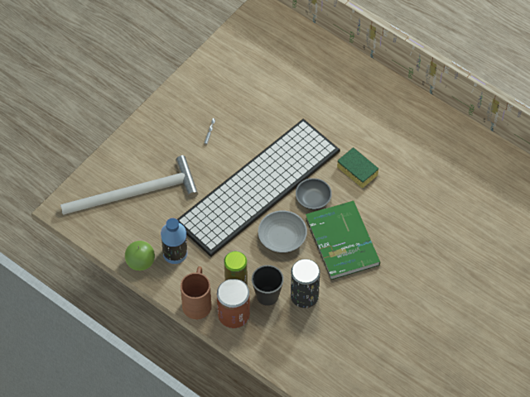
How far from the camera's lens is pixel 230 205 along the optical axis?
4.016 meters

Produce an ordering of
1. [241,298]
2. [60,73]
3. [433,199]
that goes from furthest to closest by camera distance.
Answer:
[60,73], [433,199], [241,298]

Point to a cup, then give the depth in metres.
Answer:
(267, 284), 3.905 metres

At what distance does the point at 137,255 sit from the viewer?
3890mm

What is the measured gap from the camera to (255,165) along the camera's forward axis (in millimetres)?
4078

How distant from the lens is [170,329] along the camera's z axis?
4.720m

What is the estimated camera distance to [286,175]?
4.061 metres

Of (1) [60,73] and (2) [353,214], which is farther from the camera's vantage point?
(1) [60,73]

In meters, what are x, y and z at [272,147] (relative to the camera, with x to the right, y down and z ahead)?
(0.019, -0.125, 4.105)

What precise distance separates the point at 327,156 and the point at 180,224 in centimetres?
44.0

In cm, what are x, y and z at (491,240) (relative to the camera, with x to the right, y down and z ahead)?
(54.0, 10.0, 398.1)

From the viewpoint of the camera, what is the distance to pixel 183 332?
4715mm

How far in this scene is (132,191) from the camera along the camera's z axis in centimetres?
403.1

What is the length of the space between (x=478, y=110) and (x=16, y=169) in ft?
5.109

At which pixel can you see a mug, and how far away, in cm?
(195,294), 390.0 cm

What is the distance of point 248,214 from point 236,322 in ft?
0.996

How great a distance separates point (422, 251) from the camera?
396.6 centimetres

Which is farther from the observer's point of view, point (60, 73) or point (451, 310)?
point (60, 73)

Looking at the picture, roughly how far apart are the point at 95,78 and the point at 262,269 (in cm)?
152.6
